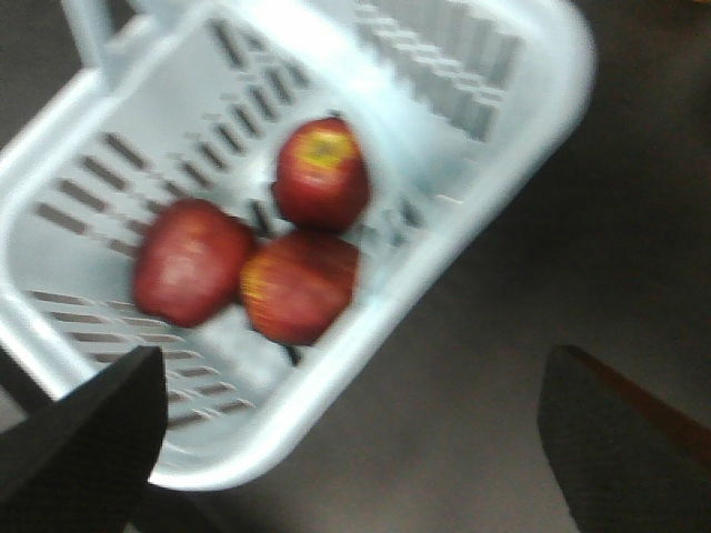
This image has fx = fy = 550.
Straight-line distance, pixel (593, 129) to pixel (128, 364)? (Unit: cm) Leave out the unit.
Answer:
38.9
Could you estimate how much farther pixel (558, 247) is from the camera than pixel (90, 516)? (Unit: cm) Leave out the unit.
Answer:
31.3
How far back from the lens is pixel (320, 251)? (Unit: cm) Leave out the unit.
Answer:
34.1
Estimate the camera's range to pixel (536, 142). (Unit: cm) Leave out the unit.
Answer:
25.1
